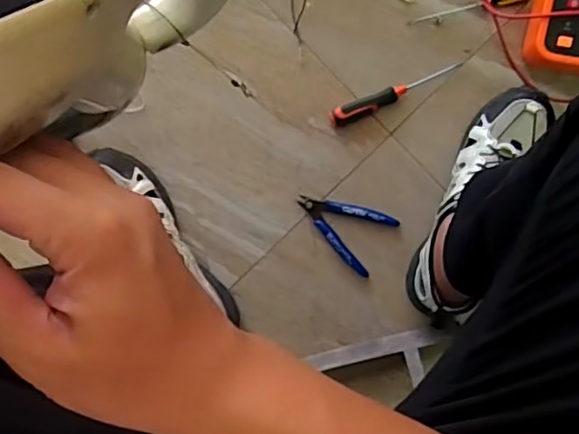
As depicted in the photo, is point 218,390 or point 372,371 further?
point 372,371

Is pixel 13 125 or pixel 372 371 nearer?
pixel 13 125

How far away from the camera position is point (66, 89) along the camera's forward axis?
241 mm

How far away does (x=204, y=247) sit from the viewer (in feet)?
2.513

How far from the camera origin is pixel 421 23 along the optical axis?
0.720 metres

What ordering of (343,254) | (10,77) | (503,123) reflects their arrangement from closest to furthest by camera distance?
(10,77) < (503,123) < (343,254)

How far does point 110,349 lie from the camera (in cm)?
20.9

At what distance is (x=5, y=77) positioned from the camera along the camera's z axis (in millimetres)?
209

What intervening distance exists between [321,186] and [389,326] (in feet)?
0.626

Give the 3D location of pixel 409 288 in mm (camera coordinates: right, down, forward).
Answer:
(141, 83, 710)

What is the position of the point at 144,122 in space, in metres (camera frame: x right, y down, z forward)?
(-0.184, -0.120, 0.775)

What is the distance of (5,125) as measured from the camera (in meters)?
0.218

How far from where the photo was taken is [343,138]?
73.8 centimetres

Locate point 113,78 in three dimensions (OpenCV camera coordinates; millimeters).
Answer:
(-89, -70, 312)

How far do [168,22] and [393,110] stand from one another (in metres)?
0.404

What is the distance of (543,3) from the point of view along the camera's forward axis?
2.163ft

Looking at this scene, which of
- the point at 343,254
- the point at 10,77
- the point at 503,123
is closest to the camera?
the point at 10,77

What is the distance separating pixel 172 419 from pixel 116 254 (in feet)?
0.222

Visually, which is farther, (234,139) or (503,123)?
(234,139)

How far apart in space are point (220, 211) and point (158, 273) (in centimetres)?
54.4

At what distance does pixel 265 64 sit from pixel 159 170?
7.49 inches

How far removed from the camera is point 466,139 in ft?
2.314

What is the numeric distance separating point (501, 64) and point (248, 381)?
1.988 ft
